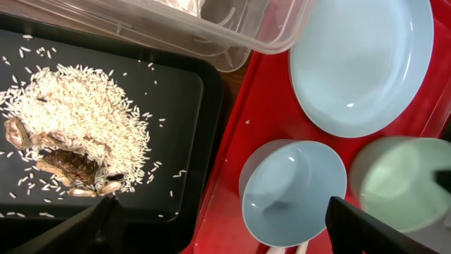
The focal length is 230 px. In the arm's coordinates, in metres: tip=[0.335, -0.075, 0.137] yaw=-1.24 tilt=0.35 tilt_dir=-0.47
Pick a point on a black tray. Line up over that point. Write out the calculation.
Black tray: pixel (182, 99)
Going straight down, the gripper lands at: (188, 131)
Error right in the image ≈ -0.005 m
Error up in the image ≈ 0.032 m
Image right, in the arm's axes = (cos(yaw), sin(yaw)) = (cos(-1.24), sin(-1.24)) = (0.325, -0.946)
Image up, in the arm's axes = (-sin(yaw), cos(yaw)) = (0.946, 0.325)
Move = error right * image right + error up * image up = -0.005 * (0.325, -0.946) + 0.032 * (0.946, 0.325) = (0.029, 0.015) m
New position = tip + move = (0.335, -0.075) + (0.029, 0.015) = (0.364, -0.060) m
Distance to move = sqrt(0.029^2 + 0.015^2) = 0.033 m
Lined up to begin with (within 0.02 m)? 0.033 >= 0.02, so no
